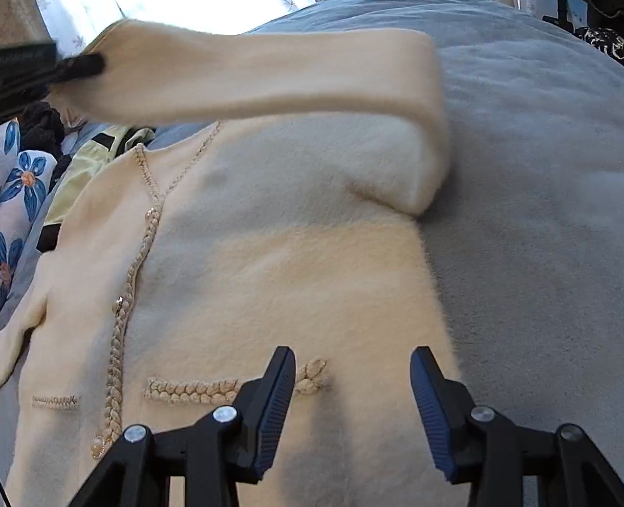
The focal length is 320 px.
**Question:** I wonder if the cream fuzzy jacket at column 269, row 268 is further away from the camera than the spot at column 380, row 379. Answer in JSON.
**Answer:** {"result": true}

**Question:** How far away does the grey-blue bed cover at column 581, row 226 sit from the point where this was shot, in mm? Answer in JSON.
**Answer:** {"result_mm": 159}

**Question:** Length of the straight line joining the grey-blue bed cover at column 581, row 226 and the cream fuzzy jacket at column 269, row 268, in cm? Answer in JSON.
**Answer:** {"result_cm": 23.0}

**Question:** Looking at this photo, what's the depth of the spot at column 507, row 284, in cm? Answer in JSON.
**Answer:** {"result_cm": 16.0}

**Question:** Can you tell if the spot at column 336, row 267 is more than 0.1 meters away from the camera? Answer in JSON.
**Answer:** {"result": true}

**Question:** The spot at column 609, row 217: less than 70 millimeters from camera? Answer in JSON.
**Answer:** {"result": false}

